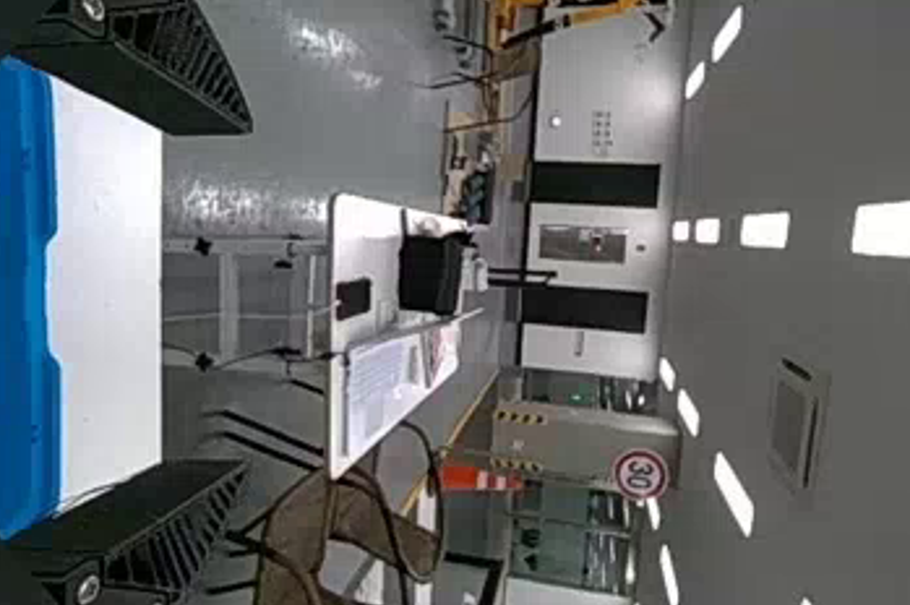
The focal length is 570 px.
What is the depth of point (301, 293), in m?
2.459
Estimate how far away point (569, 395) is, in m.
10.223
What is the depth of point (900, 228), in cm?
271.1
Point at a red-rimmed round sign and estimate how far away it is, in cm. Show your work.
Location: (640, 473)
Edges: (614, 474), (668, 474)
Apparent span = 668 - 614 = 54 px
True span: about 45.1 cm
Depth = focal length * true span / apparent span = 570 * 45.1 / 54 = 476.1 cm
